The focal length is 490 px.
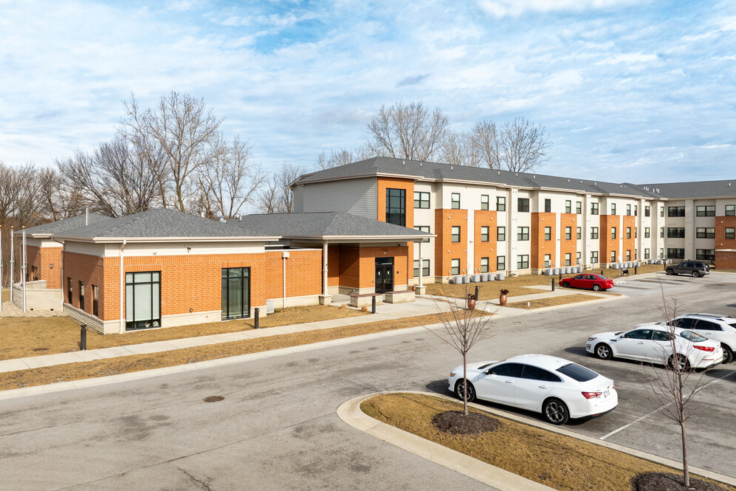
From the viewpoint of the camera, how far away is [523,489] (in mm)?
8920

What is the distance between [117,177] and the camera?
63.7 m

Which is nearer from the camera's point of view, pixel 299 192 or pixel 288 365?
pixel 288 365

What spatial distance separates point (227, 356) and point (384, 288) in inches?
696

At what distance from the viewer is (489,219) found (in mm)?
50534

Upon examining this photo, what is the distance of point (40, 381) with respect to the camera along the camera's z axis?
16105 millimetres

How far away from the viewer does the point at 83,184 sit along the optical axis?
63.6 m

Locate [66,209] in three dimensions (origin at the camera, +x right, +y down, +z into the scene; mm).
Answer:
(-38912, -4663, 64122)

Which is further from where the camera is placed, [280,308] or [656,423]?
[280,308]

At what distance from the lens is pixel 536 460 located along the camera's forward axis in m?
9.93

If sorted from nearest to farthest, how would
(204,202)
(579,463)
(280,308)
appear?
(579,463)
(280,308)
(204,202)

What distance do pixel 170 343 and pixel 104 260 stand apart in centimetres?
534

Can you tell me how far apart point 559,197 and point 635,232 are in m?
20.9

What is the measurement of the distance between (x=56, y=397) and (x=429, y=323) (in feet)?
59.3

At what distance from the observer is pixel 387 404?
13.4 meters

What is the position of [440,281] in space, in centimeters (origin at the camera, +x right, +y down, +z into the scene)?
(675, 338, 4611)

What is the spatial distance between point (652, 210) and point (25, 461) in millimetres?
82500

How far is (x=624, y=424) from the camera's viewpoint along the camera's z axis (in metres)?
12.5

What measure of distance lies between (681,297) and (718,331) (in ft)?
70.9

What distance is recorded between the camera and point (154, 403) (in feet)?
45.8

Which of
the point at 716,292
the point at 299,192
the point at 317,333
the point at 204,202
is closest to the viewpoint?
the point at 317,333

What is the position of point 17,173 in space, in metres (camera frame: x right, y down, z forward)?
(-46.72, -9.53, 66.19)
